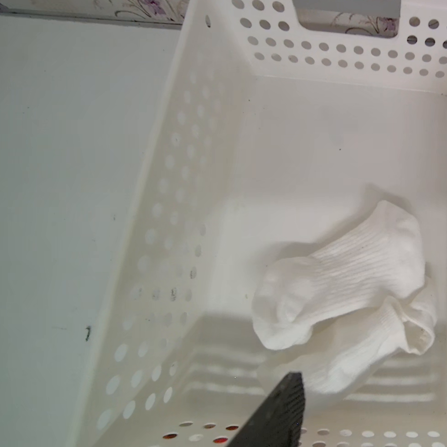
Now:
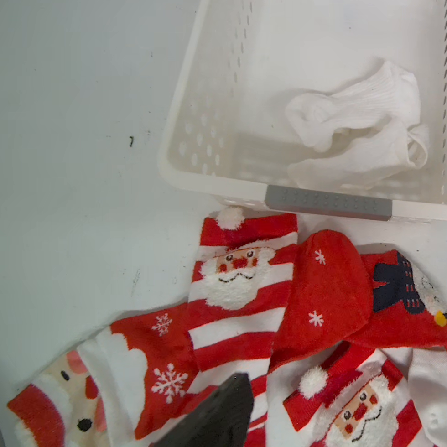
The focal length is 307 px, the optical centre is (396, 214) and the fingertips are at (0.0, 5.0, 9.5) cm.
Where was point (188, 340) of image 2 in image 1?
out of view
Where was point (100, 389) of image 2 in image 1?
out of view
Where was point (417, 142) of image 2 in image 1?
[417, 325]
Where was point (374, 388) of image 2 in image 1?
out of view
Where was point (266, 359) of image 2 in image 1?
out of view
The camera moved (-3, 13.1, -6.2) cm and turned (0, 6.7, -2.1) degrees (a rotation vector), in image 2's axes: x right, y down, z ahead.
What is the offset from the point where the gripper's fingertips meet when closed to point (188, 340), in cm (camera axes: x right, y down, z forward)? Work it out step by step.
Match in image 1: out of view, so can't triangulate
Depth ≈ 21.7 cm
Right of the camera ≈ -14.7 cm
Down from the camera ≈ 8.3 cm
Offset = (right, down, depth) − fingertips = (-14.7, 8.3, 21.7) − (0.0, 5.0, 9.5) = (-14.7, 3.3, 12.2) cm
Between the fingers? no
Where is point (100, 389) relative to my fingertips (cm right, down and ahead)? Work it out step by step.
Match in image 1: out of view, so can't triangulate
Depth ≈ 20.2 cm
Right of the camera ≈ -19.5 cm
Down from the camera ≈ 10.8 cm
Offset = (right, down, depth) − fingertips = (-19.5, 10.8, 20.2) − (0.0, 5.0, 9.5) = (-19.5, 5.8, 10.7) cm
Between the fingers? no
